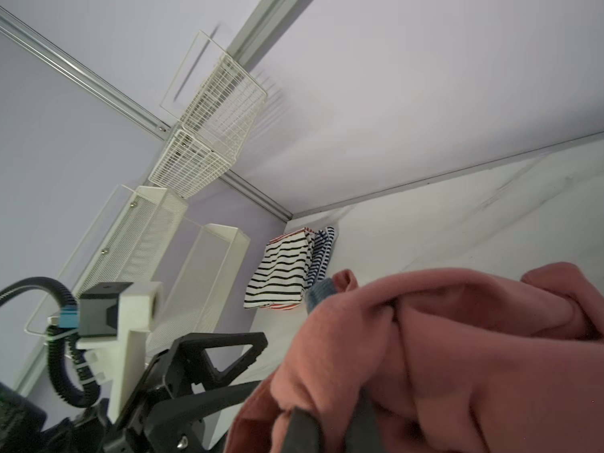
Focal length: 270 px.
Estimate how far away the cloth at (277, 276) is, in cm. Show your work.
Actual size ~ 16.8 cm
Edges: (273, 304), (285, 234)
Apparent size = sqrt((285 - 273)**2 + (304 - 234)**2) = 71 px
Distance from the camera = focal length * actual size / apparent size = 270 * 16.8 / 71 = 63.9 cm
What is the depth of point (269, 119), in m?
0.559
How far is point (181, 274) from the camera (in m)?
0.679
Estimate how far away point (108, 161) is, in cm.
61.2
